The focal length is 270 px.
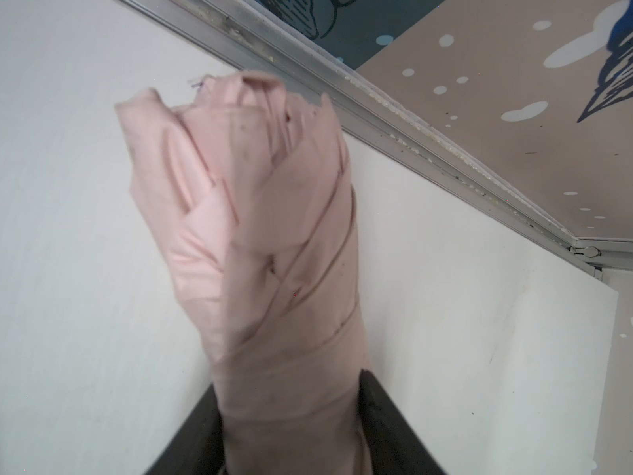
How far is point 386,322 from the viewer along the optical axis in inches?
6.39

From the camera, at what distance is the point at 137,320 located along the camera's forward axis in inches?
3.72

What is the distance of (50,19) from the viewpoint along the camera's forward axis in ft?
0.252

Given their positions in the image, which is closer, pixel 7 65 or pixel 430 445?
pixel 7 65

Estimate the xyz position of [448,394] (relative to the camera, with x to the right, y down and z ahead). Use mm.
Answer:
(92, 104, 199)

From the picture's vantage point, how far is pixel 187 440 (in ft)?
0.205

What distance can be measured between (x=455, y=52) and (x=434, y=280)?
134 mm

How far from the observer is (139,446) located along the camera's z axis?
97mm

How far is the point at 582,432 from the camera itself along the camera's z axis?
0.342m

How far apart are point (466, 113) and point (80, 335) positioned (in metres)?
0.270

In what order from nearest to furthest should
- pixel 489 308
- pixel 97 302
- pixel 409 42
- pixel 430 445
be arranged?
pixel 97 302, pixel 409 42, pixel 430 445, pixel 489 308

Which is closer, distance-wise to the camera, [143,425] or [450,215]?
[143,425]

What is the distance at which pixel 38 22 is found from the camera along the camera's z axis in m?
0.075

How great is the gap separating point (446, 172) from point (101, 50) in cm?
26.8

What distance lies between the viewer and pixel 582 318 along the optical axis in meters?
0.323

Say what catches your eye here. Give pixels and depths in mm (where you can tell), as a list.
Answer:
- white tabletop (43, 205): 78 mm
- pale pink folded fabric umbrella (256, 230)

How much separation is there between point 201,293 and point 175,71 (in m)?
0.085

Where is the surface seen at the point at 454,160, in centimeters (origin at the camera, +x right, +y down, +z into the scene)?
(13.3, -7.0, 26.9)
